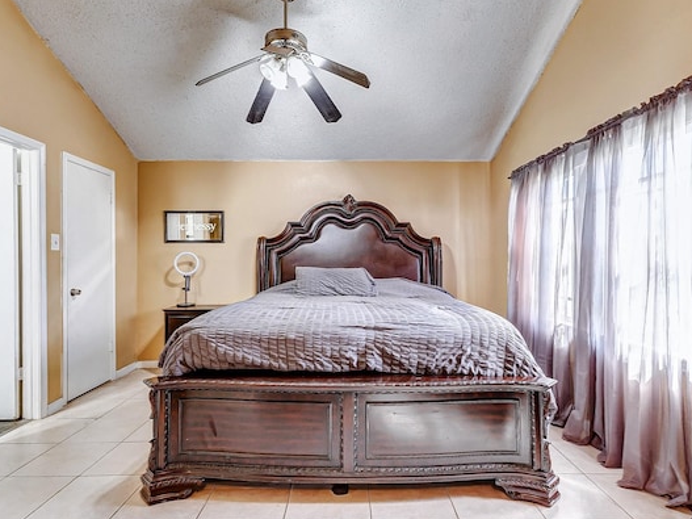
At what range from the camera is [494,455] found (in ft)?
6.64

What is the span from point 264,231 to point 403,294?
70.6 inches

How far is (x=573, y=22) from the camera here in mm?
2906

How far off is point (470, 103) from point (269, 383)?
3.06m

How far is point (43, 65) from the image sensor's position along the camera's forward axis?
3.30 m

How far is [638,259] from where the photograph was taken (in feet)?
7.06

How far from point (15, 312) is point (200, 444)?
2.10 meters

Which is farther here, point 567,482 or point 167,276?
point 167,276

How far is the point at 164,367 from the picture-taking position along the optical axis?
2.17m

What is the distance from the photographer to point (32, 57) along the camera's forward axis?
10.4ft

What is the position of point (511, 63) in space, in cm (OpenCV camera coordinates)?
(137, -161, 330)

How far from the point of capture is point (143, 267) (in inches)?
182

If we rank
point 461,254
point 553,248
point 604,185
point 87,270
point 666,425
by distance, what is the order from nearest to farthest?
point 666,425 → point 604,185 → point 553,248 → point 87,270 → point 461,254

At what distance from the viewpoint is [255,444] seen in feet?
6.76

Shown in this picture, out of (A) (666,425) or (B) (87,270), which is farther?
(B) (87,270)

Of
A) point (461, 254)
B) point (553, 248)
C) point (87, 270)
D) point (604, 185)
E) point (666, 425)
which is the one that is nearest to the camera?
point (666, 425)

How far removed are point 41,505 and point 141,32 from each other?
3.11m

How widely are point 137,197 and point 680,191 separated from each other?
4.75m

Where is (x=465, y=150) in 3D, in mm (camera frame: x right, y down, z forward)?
(1292, -1173, 4349)

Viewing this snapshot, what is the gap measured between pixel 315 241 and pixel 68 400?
2552 millimetres

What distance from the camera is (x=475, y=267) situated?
4.55 m

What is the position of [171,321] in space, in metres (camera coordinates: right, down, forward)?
(-1.64, 0.58, 3.97)
